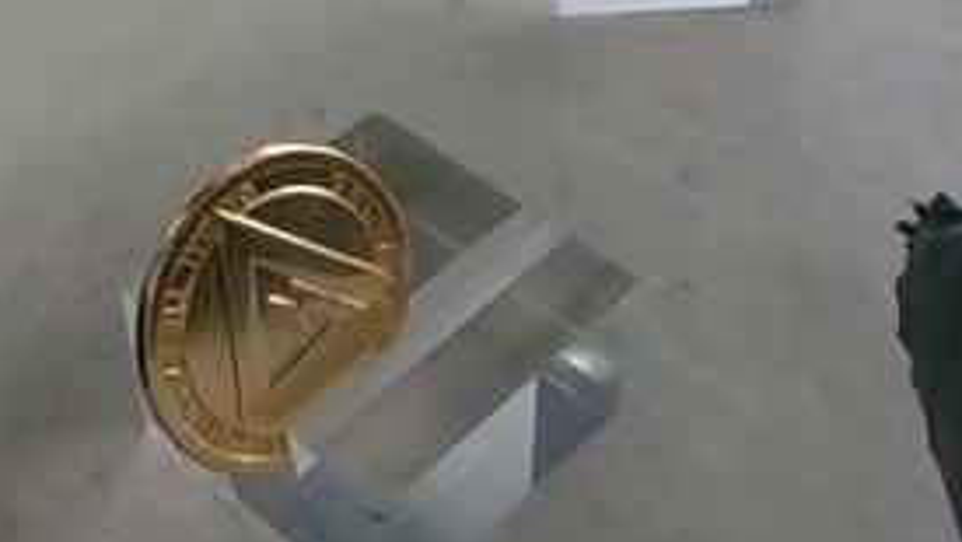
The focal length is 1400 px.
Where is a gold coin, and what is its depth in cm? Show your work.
Pixel: (274, 295)
Edges: (162, 428), (370, 173)
Span in the image = √((370 − 162)² + (428 − 173)²) = 329 px
Physical span ≈ 2.6 cm
Depth = focal length × physical span / span in the image = 1400 × 2.6 / 329 = 11.1 cm
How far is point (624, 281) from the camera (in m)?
0.119
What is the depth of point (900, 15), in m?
0.173
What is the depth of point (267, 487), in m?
0.115
